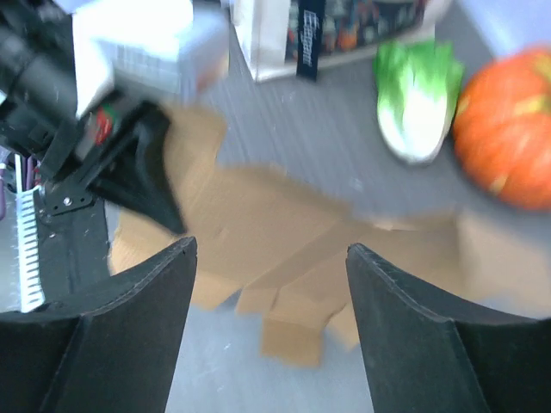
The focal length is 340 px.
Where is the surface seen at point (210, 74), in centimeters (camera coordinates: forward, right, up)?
(15.0, -3.0, 5.9)

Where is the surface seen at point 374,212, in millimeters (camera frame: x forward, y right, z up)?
(491, 142, -10)

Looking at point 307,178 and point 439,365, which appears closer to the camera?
point 439,365

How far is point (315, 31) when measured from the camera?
1.545 ft

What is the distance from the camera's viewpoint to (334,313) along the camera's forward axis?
0.419 metres

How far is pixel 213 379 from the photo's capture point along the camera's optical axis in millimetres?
424

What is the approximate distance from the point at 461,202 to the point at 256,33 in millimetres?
394

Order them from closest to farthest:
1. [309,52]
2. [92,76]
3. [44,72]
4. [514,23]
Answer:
1. [92,76]
2. [44,72]
3. [309,52]
4. [514,23]

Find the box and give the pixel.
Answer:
(284, 249)

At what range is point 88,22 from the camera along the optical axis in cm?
13.6

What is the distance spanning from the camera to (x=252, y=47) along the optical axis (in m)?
0.526

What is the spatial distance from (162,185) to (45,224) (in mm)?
385

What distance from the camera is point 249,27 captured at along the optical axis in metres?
0.504

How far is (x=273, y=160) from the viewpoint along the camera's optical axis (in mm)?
524

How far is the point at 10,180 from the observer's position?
0.525 meters

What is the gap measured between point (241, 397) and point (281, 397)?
0.165ft

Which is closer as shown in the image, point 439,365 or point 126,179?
point 439,365

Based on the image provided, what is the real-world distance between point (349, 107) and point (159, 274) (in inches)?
20.06
